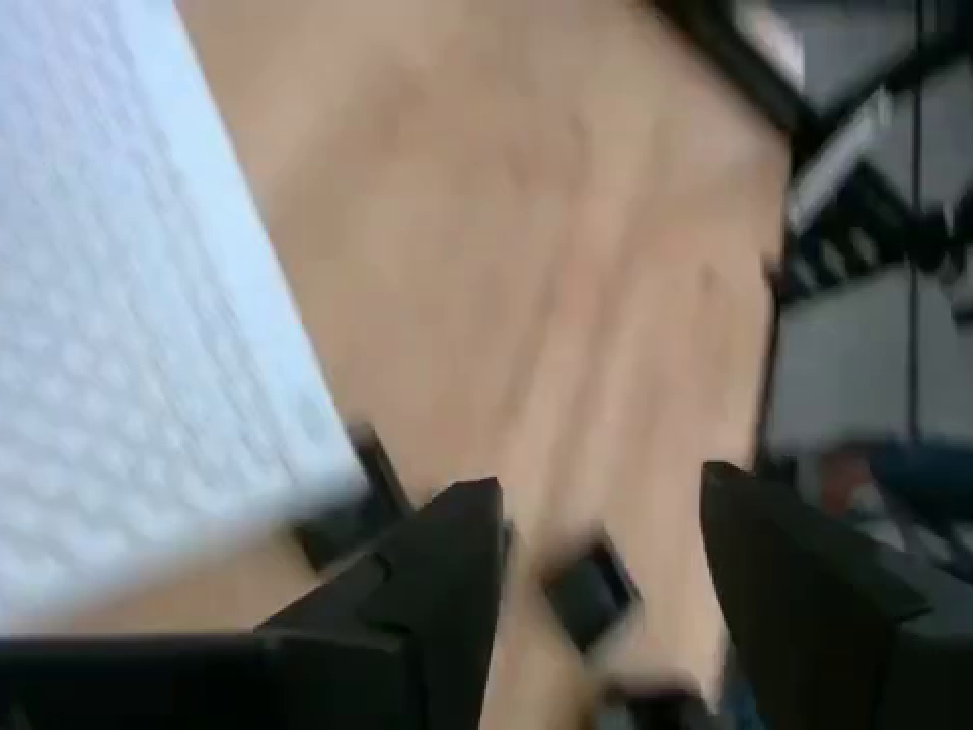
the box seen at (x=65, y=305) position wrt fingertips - Left 6 inches, up 0 inches and forward 4 inches
